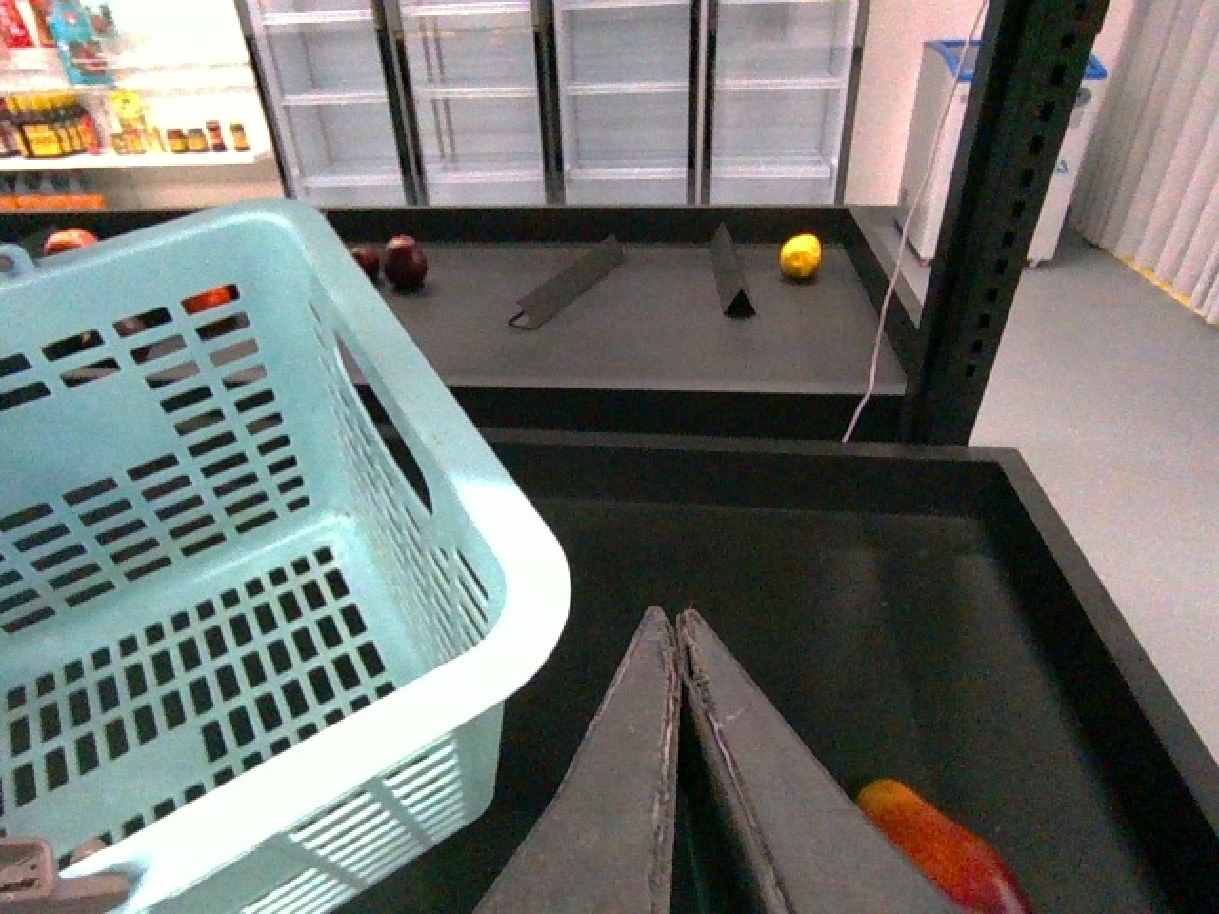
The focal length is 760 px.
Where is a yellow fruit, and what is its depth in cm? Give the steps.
Pixel: (800, 254)
Opposite edges: (800, 235), (800, 282)
Size in pixels = 282 - 235 = 47 px
Real size ~ 8.3 cm
Depth = focal length * real size / size in pixels = 760 * 8.3 / 47 = 134.2 cm
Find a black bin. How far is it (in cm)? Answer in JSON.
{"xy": [1067, 553], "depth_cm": 61.8}
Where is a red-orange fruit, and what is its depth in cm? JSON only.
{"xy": [943, 846], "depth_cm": 44.8}
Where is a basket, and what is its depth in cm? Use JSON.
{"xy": [288, 574], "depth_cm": 43.9}
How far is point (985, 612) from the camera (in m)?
0.666
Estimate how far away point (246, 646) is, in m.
0.411
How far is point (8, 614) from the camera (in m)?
0.391
